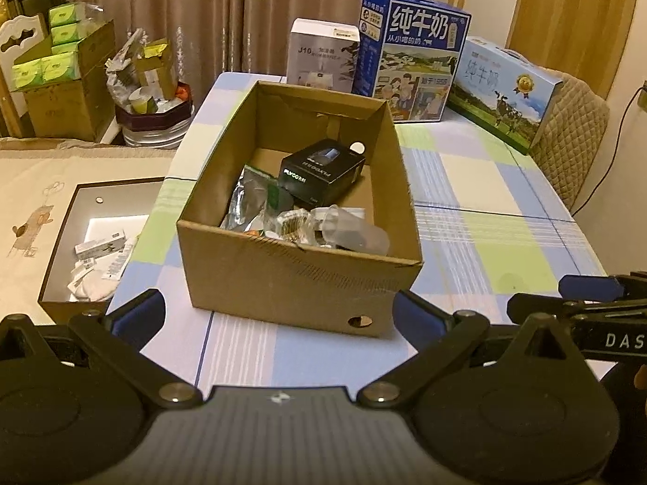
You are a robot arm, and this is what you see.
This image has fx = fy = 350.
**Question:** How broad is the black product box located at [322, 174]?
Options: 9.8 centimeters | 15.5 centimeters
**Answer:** 9.8 centimeters

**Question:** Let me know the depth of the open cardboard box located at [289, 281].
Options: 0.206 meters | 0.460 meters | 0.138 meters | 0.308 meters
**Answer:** 0.308 meters

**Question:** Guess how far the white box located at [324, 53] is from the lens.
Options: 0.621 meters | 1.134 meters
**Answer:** 0.621 meters

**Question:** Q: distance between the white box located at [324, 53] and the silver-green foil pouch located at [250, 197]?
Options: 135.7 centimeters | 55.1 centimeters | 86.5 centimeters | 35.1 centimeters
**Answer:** 35.1 centimeters

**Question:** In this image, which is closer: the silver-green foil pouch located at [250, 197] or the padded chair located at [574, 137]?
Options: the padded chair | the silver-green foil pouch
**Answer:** the silver-green foil pouch

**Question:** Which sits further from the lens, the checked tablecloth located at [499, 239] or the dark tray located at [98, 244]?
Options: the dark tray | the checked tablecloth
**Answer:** the dark tray

